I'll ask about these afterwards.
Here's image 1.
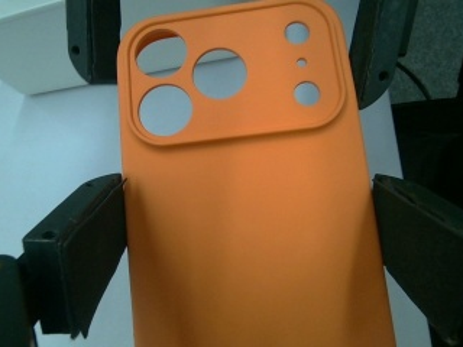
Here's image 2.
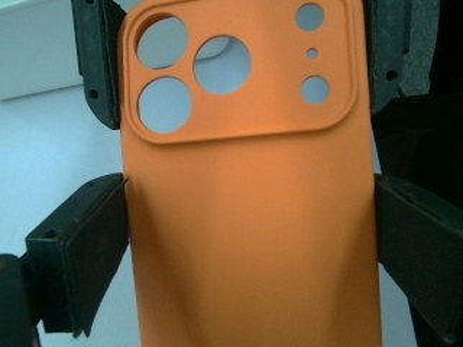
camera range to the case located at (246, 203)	8 centimeters
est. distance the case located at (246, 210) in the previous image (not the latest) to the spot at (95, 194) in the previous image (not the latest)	4 centimeters
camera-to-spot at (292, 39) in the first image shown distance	28 centimeters
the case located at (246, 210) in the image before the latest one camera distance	8 centimeters
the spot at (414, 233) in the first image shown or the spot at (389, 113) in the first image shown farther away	The spot at (389, 113) in the first image shown
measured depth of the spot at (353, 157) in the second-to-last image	9 centimeters
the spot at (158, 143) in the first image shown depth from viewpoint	8 centimeters
